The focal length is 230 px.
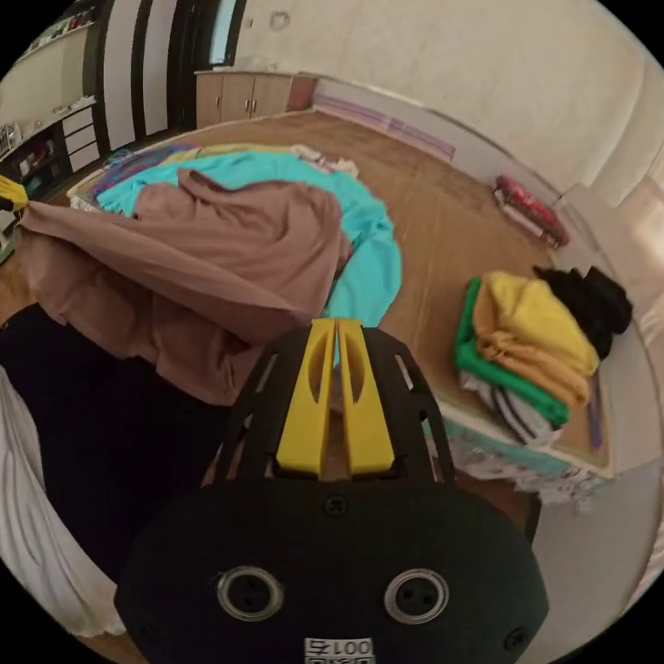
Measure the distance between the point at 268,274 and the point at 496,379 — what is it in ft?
1.354

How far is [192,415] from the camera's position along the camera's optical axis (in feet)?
0.803

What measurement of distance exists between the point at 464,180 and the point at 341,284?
159.6cm

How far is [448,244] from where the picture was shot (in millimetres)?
650

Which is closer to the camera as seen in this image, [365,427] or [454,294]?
[365,427]

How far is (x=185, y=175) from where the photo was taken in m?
0.391

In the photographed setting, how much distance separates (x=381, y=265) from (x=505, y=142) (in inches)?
75.73

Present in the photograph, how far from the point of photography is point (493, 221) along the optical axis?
0.939m

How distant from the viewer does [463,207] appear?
90.4cm

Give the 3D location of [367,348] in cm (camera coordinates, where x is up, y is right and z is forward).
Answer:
(-0.7, 1.5, 9.8)

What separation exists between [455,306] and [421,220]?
0.365 meters

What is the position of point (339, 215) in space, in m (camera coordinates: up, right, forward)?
(0.241, 0.016, 0.448)

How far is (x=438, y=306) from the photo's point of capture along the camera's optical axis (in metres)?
0.477

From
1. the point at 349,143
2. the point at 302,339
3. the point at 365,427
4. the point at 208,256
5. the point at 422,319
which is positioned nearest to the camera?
the point at 365,427

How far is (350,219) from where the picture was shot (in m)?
0.499

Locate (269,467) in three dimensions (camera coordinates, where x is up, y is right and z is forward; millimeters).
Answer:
(-38, -18, 58)

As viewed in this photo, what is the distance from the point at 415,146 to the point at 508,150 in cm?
77.0

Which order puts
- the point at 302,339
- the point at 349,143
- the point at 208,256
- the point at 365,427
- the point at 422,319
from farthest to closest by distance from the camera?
the point at 349,143
the point at 422,319
the point at 208,256
the point at 302,339
the point at 365,427

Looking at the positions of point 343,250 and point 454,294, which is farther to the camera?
point 454,294

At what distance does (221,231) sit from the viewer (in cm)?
37.8

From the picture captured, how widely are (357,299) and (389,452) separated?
13.34 inches

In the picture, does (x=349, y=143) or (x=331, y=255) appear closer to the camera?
(x=331, y=255)

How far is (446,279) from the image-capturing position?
0.542 meters
